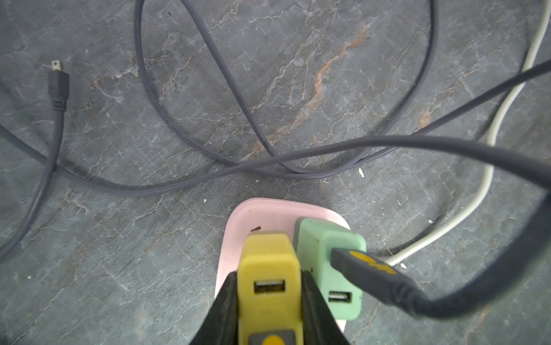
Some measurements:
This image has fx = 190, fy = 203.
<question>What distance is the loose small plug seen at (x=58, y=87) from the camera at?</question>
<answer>6.1in</answer>
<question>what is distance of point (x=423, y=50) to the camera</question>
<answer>7.8in</answer>
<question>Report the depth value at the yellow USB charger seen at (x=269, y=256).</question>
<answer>3.1in</answer>
